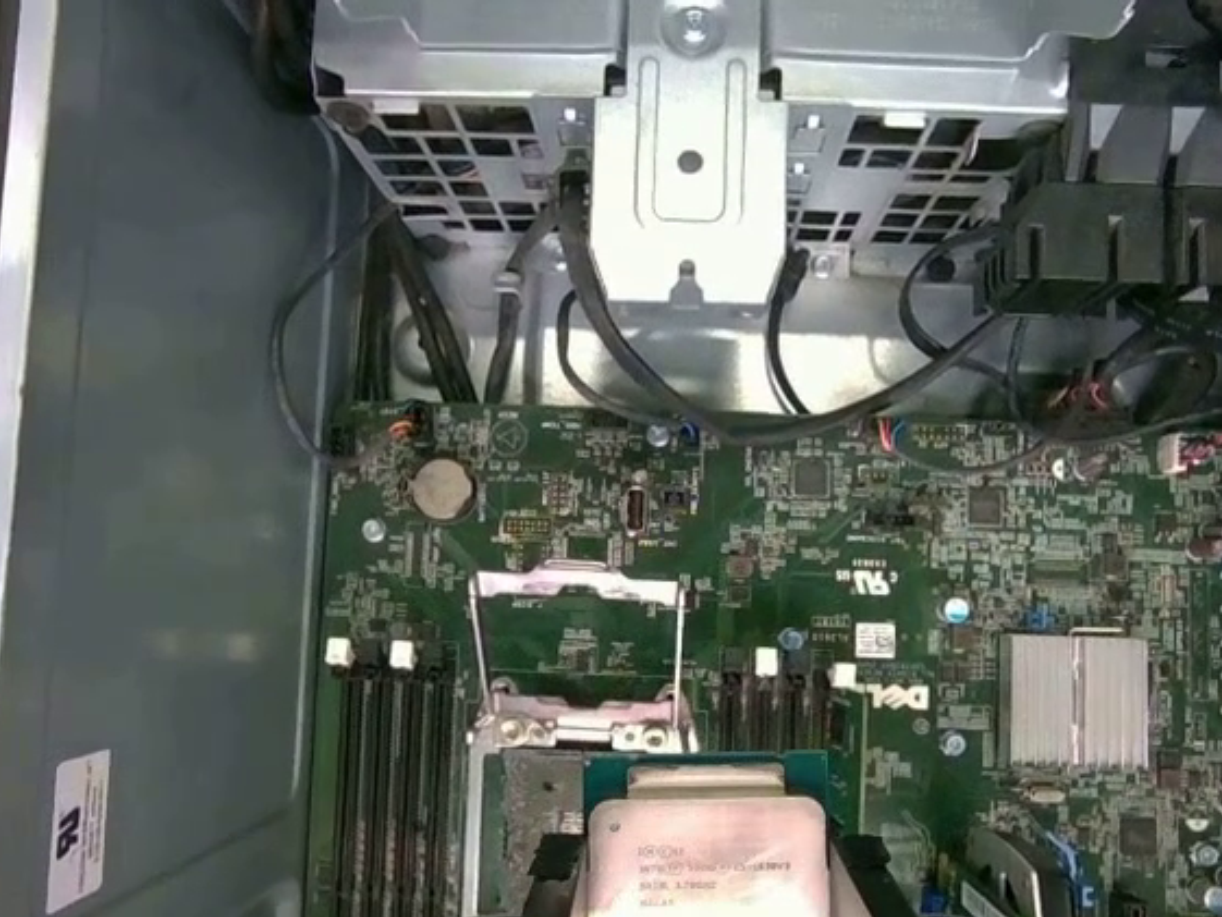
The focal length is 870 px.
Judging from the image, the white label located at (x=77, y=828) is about 30 mm long.
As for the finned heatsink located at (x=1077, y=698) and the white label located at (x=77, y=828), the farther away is the finned heatsink.
